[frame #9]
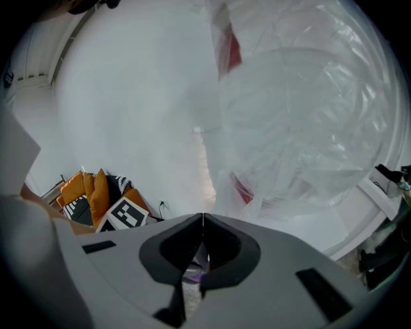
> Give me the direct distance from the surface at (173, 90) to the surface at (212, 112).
around 0.219 metres
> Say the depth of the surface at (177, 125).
around 0.476 metres
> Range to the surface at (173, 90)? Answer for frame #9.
around 0.399 metres
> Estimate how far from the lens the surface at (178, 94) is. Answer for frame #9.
around 0.404 metres
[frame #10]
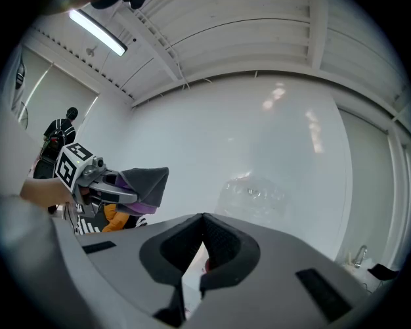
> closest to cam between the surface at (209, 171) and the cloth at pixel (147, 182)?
the cloth at pixel (147, 182)
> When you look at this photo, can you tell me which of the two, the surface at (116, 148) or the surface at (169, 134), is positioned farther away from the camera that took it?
the surface at (116, 148)
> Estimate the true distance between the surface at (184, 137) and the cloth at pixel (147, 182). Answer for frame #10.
around 0.950 metres
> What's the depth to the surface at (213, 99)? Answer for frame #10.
around 1.076 metres
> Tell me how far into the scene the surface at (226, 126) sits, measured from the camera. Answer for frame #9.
around 0.437 metres
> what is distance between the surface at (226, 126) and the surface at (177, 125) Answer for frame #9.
around 0.243 metres
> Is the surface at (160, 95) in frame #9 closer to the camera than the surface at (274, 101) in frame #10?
yes
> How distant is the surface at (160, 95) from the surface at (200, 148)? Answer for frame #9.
around 0.343 metres
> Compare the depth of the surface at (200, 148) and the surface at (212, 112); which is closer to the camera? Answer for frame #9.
the surface at (212, 112)
